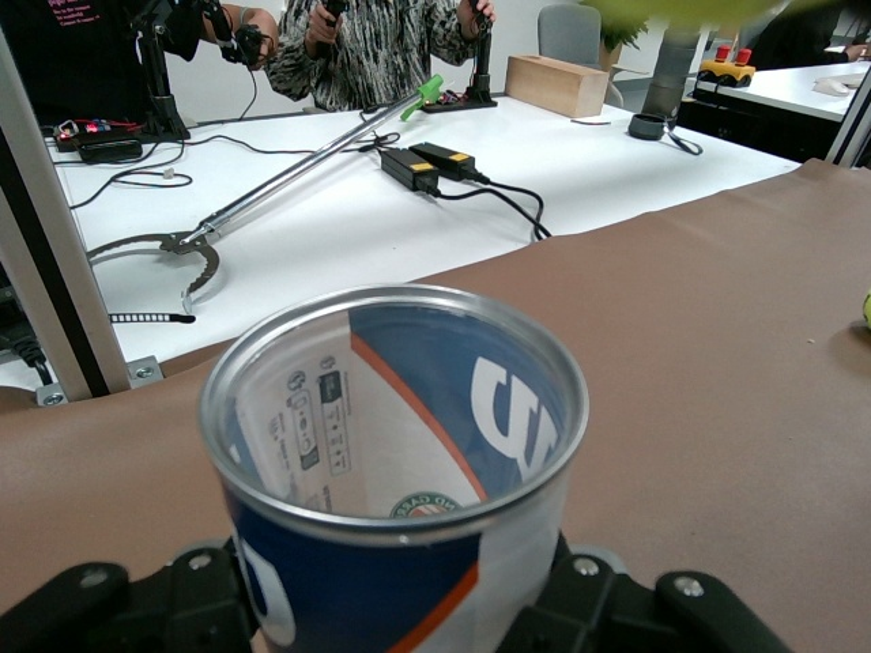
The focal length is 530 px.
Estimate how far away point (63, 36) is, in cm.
114.6
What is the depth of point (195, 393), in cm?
37.1
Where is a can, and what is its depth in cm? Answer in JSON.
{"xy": [391, 427], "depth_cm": 16.2}
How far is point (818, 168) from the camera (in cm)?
93.3
